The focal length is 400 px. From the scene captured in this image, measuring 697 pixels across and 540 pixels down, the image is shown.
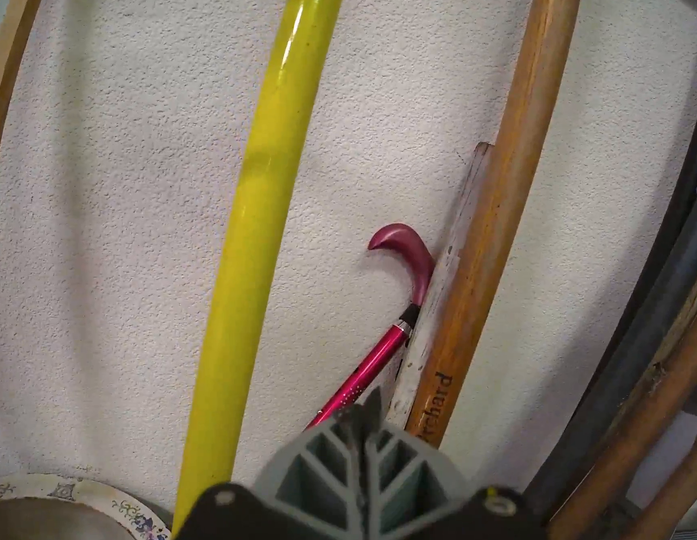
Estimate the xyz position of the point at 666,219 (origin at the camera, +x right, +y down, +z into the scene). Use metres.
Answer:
(0.298, -0.052, 0.335)

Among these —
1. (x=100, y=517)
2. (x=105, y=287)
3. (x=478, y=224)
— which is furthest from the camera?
(x=100, y=517)

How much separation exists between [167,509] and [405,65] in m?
0.558

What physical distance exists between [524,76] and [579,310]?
246 mm

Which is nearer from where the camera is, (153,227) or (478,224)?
(478,224)

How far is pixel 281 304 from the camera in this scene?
37.8cm

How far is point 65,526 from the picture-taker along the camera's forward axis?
431 millimetres

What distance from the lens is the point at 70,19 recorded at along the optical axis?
305 mm

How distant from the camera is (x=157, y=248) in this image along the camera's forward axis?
0.360 m

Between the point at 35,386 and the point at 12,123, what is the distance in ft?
0.921

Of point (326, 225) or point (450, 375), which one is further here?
point (326, 225)

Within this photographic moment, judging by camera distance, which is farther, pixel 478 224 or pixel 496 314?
pixel 496 314

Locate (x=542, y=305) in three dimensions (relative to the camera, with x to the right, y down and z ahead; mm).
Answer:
(198, 34, 387)

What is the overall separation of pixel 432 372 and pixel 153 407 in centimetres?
30.6

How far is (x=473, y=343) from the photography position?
0.981 feet

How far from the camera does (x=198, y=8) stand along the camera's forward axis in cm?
31.0

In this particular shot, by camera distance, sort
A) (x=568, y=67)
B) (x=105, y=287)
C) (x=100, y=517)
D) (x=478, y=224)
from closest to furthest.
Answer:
1. (x=478, y=224)
2. (x=568, y=67)
3. (x=105, y=287)
4. (x=100, y=517)

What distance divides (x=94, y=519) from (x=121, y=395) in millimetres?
201

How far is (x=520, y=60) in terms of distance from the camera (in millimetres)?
274

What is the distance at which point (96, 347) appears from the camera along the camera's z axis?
38.6cm

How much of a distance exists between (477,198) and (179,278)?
10.92 inches

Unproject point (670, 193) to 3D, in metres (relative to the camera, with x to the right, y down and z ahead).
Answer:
(0.325, -0.083, 0.358)

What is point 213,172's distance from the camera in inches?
13.59
